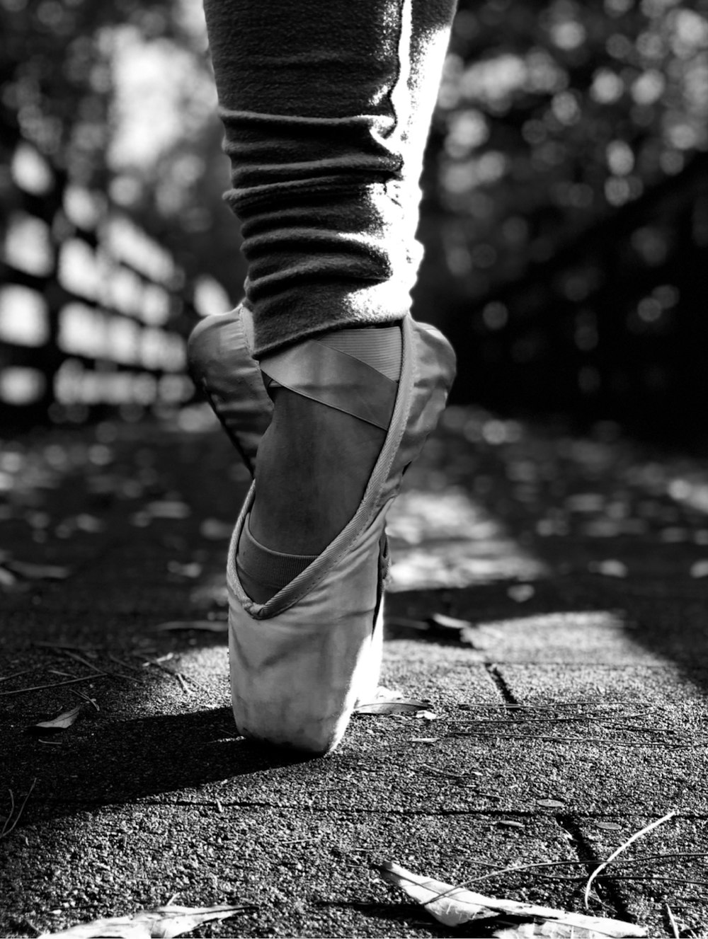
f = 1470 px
Width of the ballet pointe shoe at pixel (347, 579) please.
A. 0.071 meters B. 0.142 meters
A.

The dry leaf fragment at pixel (394, 706) length?
A. 0.090 meters B. 0.037 meters C. 0.139 meters D. 0.058 meters
B.

need distance the dry leaf fragment at pixel (394, 706) to the ballet pointe shoe at pixel (347, 579)
A. 0.200 meters B. 0.098 meters C. 0.409 meters D. 0.834 meters
B.

